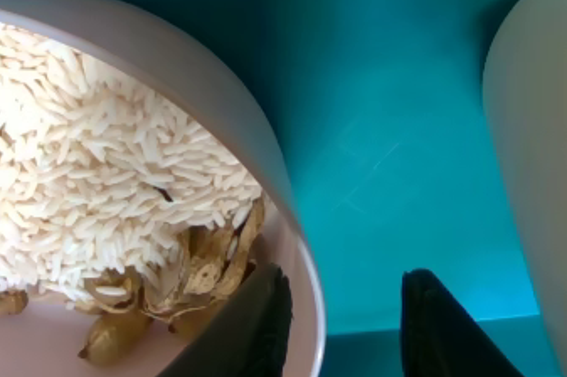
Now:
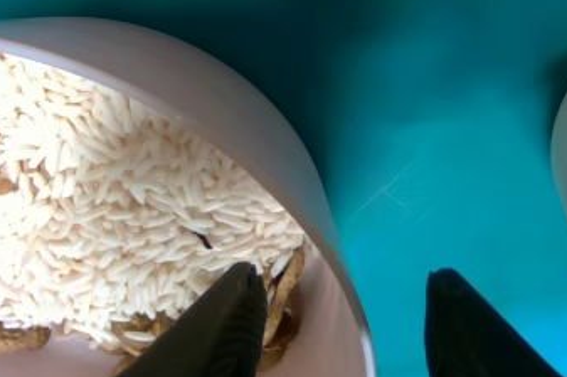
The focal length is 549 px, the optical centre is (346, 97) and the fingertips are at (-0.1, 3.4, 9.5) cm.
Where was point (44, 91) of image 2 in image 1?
out of view
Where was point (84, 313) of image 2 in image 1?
[57, 272]
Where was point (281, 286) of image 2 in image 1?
[244, 237]
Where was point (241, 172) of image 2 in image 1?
[196, 127]
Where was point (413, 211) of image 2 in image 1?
[366, 161]
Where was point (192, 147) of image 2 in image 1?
[146, 105]
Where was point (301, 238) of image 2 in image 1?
[259, 189]
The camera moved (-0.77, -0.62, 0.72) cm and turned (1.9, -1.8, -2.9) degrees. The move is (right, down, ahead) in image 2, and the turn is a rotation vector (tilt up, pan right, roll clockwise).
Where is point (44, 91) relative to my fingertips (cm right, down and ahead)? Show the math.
Same point in image 1: out of view, so can't triangulate
Depth ~ 9.9 cm
Right of the camera = (x - centre x) * depth / focal length = (44 - 346) * 9.9 / 549 = -5.4 cm
Down from the camera = (y - centre y) * depth / focal length = (91 - 97) * 9.9 / 549 = -0.1 cm
Offset = (right, down, depth) - fingertips = (-5.4, -0.1, 9.9) - (-0.1, 3.4, 9.5) = (-5.3, -3.5, 0.4) cm
Between the fingers? no
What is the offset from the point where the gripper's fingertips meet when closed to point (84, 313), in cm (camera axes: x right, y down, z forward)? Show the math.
Same point in image 1: (57, 272)
Lens distortion: small
Without the rotation = (57, 272) rotated by (-1.9, 1.8, 2.9) degrees = (67, 275)
Disparity in y = 275 - 313 = -38 px
Pixels from centre = 275 - 97 = 178 px
Depth = (focal length * move down - pixels from centre * move ahead) / disparity = (549 * (-0.62) - 178 * 0.72) / (-38) = (-340.38 - 128.16) / (-38) = -468.54 / (-38) = 12.3 cm
Right of the camera = (x - centre x) * depth / focal length = (84 - 346) * 12.3 / 549 = -5.9 cm
Down from the camera = (y - centre y) * depth / focal length = (313 - 97) * 12.3 / 549 = 4.8 cm
Offset = (right, down, depth) - fingertips = (-5.9, 4.8, 12.3) - (-0.1, 3.4, 9.5) = (-5.8, 1.4, 2.8) cm
Between the fingers? no
